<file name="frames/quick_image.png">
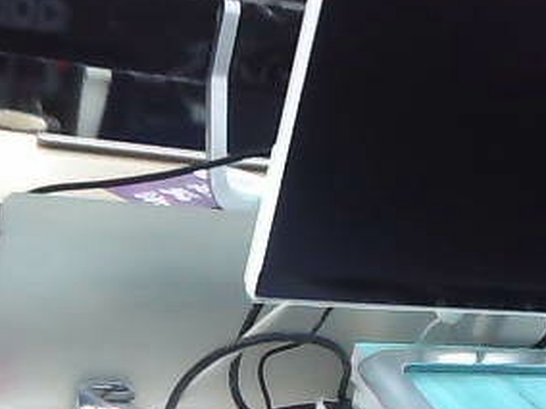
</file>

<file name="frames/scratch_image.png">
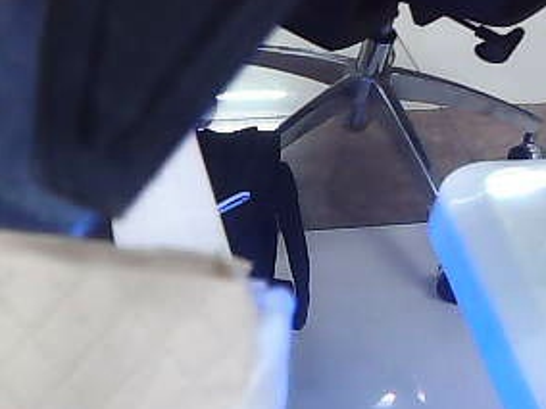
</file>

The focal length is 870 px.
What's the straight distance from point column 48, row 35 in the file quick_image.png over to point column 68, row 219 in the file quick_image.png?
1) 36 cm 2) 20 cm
2)
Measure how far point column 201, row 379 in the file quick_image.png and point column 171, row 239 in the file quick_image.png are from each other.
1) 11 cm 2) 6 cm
1)
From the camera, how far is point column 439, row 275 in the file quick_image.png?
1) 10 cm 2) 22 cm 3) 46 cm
3)
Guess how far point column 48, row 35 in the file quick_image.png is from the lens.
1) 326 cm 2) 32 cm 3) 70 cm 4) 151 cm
3)
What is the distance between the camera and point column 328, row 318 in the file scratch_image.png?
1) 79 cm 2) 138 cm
2)
